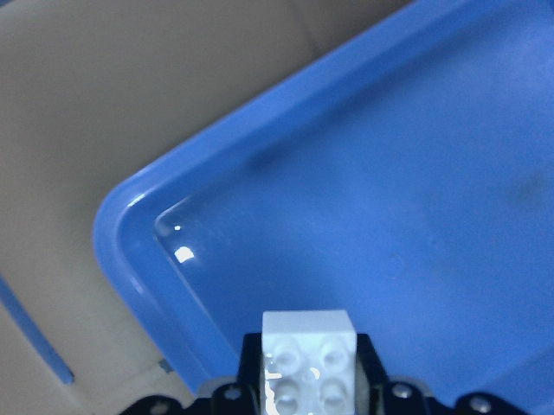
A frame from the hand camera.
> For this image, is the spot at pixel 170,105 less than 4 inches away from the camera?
nope
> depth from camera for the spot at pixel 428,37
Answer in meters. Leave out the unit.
0.228
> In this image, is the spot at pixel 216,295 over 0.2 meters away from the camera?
yep
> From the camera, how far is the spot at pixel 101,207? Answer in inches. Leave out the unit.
8.2
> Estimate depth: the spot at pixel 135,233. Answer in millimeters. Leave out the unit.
229
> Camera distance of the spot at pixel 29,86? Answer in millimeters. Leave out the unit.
229
